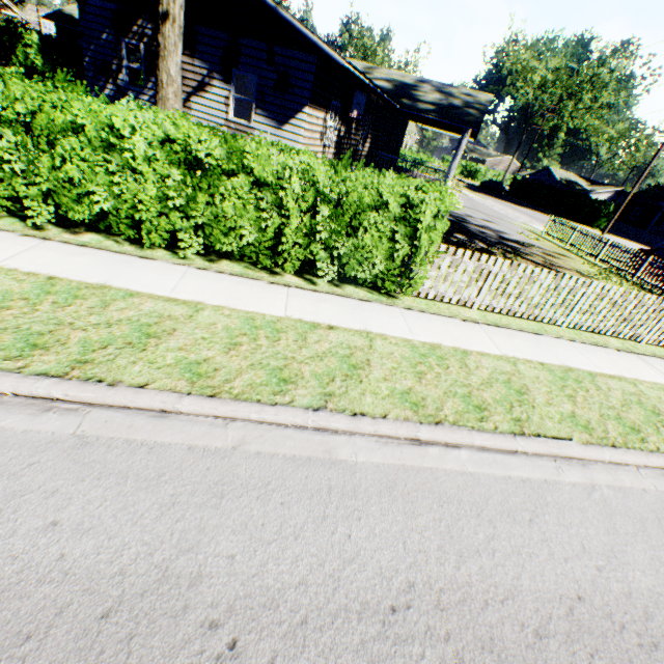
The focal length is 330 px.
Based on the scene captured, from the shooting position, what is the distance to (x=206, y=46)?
11852 millimetres

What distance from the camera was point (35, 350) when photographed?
11.5ft

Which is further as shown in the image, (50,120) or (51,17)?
(51,17)

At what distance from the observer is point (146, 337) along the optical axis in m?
4.08

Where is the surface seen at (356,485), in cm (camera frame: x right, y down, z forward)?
(24, 149, 323)

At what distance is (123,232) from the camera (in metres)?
5.96

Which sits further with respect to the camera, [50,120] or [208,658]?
[50,120]

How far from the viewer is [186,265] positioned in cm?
595

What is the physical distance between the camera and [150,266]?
5602 millimetres

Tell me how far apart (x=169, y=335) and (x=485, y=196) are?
44.8m

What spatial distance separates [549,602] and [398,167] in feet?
104

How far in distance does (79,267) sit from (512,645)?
6634mm

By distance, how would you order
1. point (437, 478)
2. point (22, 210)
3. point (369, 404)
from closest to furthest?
point (437, 478) < point (369, 404) < point (22, 210)

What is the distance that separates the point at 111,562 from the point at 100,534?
231 mm

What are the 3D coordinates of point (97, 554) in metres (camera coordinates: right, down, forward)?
(-1.61, 1.53, 2.28)

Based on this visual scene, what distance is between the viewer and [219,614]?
2176 millimetres

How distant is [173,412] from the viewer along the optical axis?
3.39 meters

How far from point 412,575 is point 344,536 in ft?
1.96

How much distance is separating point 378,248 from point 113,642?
20.0 ft

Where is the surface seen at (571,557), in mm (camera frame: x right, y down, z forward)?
(2264, 2136, 3143)

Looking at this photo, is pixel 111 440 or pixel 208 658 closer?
pixel 208 658

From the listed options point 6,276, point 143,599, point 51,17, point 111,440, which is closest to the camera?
point 143,599

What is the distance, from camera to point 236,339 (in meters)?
4.48
